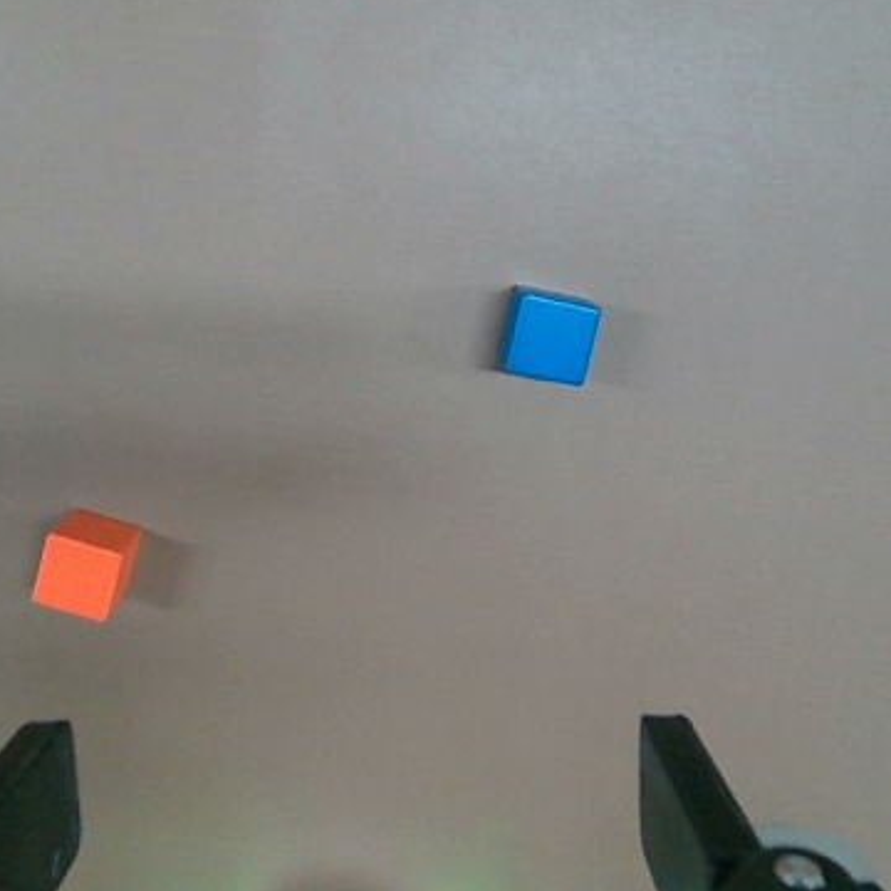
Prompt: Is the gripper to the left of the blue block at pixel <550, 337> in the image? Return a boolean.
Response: true

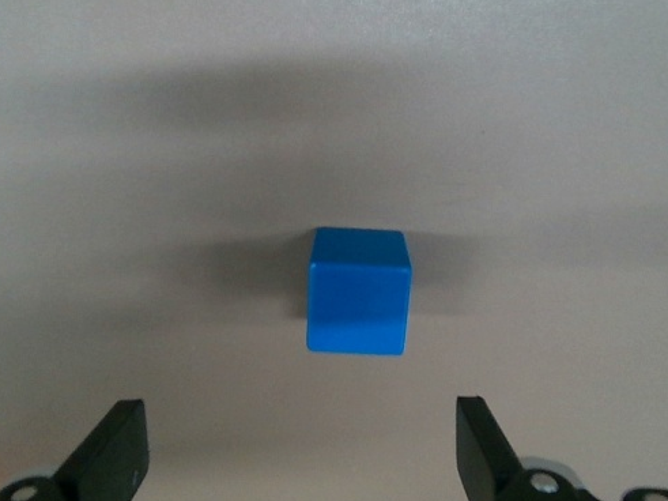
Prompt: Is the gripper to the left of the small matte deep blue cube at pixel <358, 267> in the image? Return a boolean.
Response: true

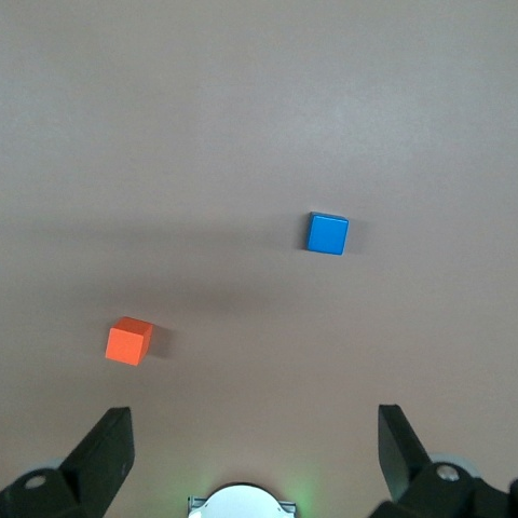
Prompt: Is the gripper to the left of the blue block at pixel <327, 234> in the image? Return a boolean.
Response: true

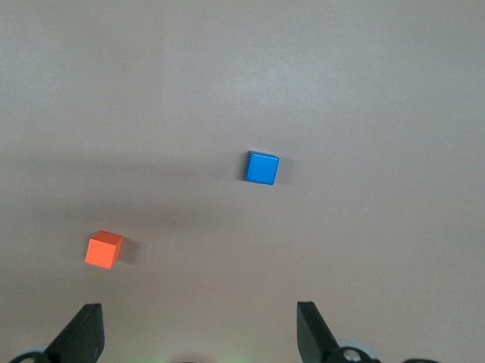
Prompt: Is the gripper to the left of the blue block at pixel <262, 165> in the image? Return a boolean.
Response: true

